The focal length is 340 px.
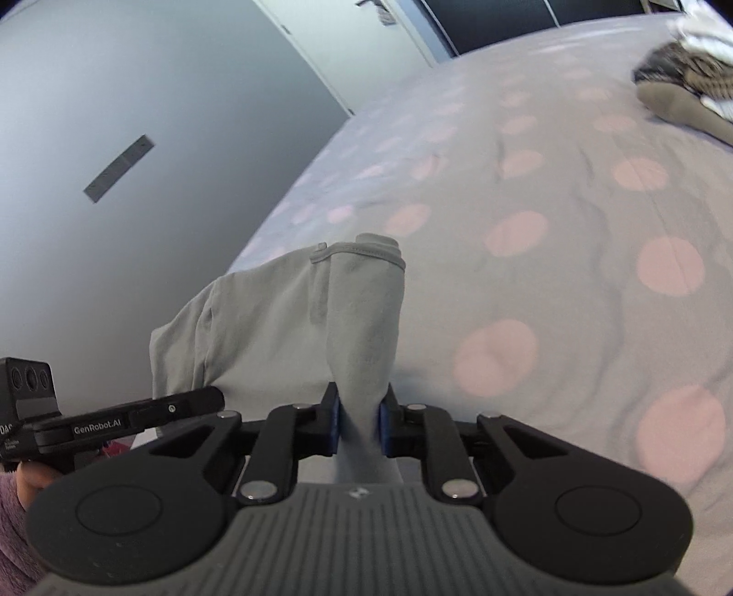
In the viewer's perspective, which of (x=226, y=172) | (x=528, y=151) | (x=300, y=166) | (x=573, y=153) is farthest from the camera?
(x=300, y=166)

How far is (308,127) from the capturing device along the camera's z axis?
6.983ft

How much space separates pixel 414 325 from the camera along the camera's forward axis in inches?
13.88

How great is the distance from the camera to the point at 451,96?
2.624 ft

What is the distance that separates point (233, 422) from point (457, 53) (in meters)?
2.58

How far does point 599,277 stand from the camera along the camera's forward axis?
0.26 metres

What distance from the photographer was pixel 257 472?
0.06 m

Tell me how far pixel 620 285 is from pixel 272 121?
2183mm

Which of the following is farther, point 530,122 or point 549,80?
point 549,80

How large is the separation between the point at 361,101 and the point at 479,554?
285.4 cm

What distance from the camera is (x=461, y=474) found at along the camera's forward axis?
0.06 m

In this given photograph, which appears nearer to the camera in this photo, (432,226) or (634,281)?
(634,281)

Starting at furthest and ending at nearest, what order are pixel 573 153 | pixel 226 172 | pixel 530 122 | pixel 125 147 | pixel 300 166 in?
pixel 300 166 → pixel 226 172 → pixel 125 147 → pixel 530 122 → pixel 573 153

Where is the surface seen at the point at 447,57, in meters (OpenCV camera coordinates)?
(0.580, -1.712, 1.829)

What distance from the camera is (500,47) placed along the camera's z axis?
3.107 feet

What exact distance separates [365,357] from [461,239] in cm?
30.8

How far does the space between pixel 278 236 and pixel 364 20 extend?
2060mm

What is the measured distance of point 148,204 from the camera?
52.87 inches

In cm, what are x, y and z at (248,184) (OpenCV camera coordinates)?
(-63.8, -70.5, 178.4)

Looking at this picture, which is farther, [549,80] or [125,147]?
[125,147]

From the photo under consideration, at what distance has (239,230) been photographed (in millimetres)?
1736

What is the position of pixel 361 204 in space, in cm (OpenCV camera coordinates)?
(-0.1, -19.8, 62.4)

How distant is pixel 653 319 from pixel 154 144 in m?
1.89
